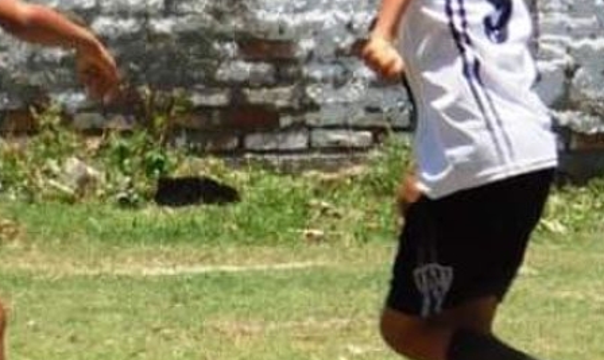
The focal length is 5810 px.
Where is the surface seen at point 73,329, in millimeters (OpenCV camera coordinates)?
(-782, 512, 19875)

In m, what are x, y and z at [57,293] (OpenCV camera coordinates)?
(-0.92, 0.43, 21.93)

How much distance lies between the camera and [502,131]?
501 inches

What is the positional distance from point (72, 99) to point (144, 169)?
591 mm

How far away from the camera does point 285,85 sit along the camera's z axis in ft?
89.6

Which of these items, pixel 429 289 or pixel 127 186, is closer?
pixel 429 289

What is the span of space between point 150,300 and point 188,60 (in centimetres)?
586

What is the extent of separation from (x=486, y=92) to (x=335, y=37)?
14.5 meters

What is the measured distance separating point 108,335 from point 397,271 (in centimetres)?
663

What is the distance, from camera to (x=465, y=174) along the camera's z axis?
1269 centimetres

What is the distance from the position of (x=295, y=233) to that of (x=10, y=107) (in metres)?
1.95

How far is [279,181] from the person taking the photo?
1059 inches

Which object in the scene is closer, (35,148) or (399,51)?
(399,51)

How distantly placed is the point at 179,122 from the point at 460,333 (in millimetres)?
14251

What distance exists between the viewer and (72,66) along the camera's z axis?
26.8 meters

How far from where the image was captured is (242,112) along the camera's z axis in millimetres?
27216

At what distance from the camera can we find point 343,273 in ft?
75.8

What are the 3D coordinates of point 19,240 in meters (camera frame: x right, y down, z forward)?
(-1.21, 0.26, 24.96)

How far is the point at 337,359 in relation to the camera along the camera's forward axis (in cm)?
1833

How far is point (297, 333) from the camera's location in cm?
1960
